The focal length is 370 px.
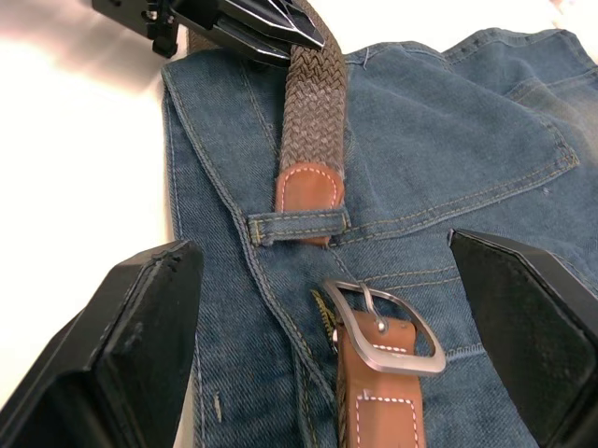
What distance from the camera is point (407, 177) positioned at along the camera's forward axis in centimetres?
21.7

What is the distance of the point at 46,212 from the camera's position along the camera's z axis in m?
0.162

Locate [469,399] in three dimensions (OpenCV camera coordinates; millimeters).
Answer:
(67, 71, 144)

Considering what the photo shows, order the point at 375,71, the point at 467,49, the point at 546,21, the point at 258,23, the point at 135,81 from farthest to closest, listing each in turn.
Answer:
the point at 546,21
the point at 467,49
the point at 375,71
the point at 135,81
the point at 258,23

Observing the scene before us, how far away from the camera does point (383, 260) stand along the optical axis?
6.91 inches

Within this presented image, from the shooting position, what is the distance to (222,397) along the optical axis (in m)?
0.128

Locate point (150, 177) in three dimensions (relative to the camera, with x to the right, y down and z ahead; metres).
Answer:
(-0.075, -0.021, 0.186)

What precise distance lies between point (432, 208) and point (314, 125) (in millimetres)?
81

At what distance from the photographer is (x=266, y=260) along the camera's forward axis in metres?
0.155

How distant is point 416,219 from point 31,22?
26.4cm

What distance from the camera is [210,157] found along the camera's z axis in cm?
18.2

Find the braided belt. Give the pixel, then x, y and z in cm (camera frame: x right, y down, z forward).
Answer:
(314, 102), at (0.8, -6.1, 19.3)

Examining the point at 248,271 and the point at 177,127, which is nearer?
the point at 248,271

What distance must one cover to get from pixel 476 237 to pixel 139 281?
0.252 ft

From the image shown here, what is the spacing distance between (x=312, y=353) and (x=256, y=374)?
2.2 centimetres

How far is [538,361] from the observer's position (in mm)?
66

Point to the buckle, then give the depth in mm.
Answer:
(383, 322), 129 mm

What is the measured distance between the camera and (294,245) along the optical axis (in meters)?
0.166

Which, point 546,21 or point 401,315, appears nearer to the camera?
point 401,315
